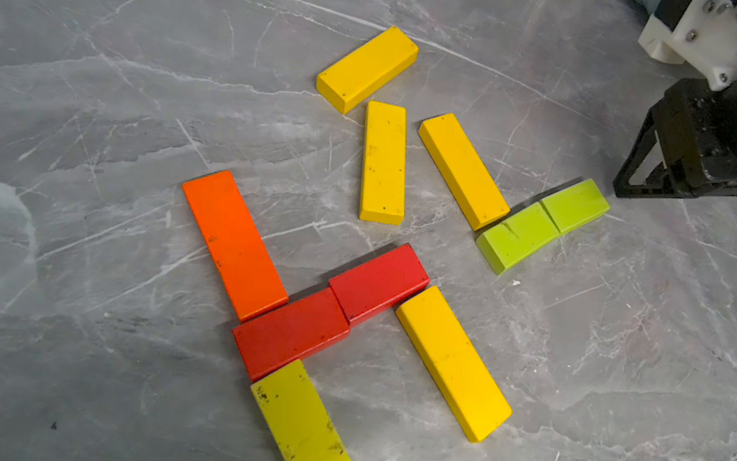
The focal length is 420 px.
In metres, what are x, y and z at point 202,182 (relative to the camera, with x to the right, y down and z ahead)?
(-0.099, -0.027, 0.280)

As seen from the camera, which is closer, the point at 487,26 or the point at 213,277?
the point at 213,277

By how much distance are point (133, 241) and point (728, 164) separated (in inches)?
14.44

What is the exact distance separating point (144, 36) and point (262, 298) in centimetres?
20.9

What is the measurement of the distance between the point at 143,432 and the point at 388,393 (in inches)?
5.06

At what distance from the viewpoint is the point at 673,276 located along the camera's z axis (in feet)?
1.074

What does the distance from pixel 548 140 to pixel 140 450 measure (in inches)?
14.16

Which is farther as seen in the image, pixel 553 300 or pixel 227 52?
pixel 227 52

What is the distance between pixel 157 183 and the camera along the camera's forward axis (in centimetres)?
29.0

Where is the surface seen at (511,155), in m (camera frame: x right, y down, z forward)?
(0.124, -0.060, 0.353)

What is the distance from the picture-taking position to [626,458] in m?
0.256

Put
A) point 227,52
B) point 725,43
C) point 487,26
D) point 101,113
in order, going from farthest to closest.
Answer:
1. point 487,26
2. point 227,52
3. point 101,113
4. point 725,43

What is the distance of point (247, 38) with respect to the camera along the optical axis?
35.5cm

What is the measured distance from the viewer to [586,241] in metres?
0.328

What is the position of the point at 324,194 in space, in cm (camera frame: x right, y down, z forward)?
(-2.9, -2.2, 30.7)

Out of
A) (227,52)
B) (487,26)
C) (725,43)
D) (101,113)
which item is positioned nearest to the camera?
(725,43)

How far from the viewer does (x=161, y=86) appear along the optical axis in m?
0.322

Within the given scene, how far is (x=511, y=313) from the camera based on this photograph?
289 mm

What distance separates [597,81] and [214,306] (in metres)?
0.407

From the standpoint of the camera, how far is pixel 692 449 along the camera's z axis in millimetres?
265

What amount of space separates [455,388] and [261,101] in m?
0.236

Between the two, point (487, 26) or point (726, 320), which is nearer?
point (726, 320)

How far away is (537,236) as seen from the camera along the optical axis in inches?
11.98
